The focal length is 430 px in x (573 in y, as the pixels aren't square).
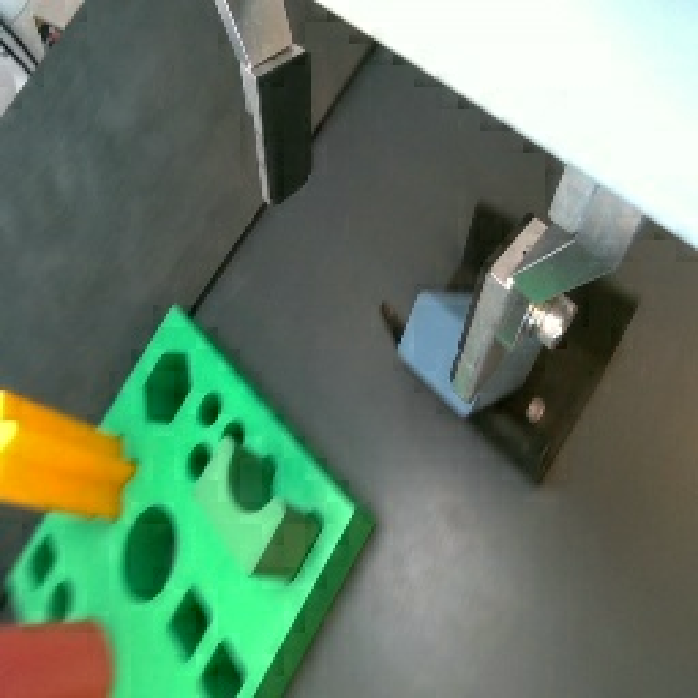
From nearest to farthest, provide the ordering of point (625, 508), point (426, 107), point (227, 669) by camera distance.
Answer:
point (625, 508), point (227, 669), point (426, 107)

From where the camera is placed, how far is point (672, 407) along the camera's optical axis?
273 millimetres

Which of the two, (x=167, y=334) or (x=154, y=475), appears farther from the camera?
(x=167, y=334)

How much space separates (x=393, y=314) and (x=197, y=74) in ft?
0.935

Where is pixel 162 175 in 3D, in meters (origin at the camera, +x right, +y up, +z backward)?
(-0.176, 0.130, -0.418)

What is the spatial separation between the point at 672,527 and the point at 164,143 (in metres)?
0.467

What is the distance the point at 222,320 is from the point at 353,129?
0.657 feet

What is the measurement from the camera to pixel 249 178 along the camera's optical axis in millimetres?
441

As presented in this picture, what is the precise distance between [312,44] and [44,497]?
389 mm

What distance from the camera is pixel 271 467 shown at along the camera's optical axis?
0.999ft

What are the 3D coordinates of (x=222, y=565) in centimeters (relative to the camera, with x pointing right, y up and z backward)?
(-8.4, -11.3, -30.0)

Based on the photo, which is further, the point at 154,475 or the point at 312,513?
the point at 154,475

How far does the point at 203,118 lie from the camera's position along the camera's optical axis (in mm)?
421

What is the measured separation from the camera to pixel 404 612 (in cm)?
29.6

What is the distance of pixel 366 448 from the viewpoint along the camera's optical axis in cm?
33.9

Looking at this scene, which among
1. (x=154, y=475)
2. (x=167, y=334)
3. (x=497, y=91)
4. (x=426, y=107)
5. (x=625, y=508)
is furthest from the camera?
(x=426, y=107)

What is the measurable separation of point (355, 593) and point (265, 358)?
0.175 meters

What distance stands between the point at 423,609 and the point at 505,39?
28.2 cm

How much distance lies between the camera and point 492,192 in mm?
364

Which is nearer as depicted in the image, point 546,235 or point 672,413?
point 546,235

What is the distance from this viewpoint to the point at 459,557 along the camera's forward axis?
0.293 metres

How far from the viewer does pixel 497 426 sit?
0.251m

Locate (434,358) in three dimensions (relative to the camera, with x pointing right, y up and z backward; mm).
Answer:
(51, -3, -234)
